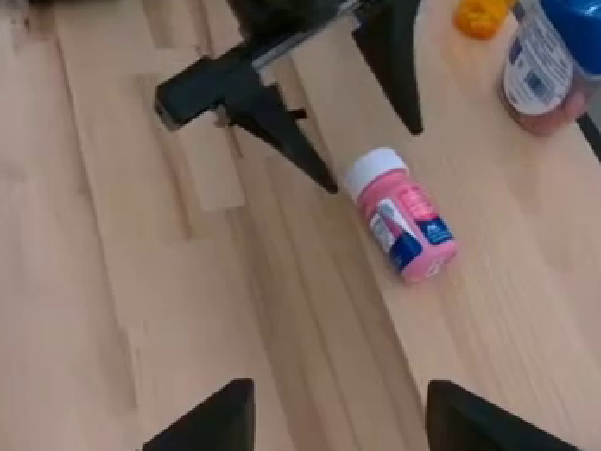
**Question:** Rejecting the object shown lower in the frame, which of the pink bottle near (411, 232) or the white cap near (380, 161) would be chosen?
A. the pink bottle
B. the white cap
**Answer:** B

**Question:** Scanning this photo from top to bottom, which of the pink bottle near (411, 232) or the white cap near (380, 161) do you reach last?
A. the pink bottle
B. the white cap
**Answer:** A

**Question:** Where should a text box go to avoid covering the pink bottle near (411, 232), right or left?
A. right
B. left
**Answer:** B

